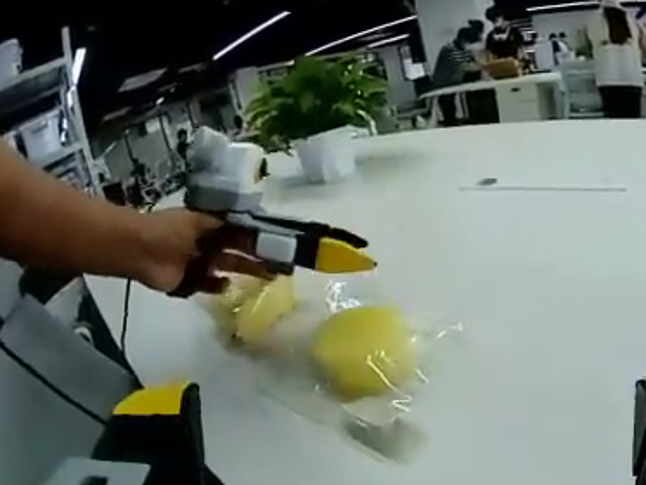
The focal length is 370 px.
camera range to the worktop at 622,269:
270 millimeters
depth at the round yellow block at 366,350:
265 millimeters
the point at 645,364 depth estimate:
174 millimeters
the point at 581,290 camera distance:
274 millimeters
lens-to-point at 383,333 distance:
270 millimeters
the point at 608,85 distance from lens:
1782 millimeters
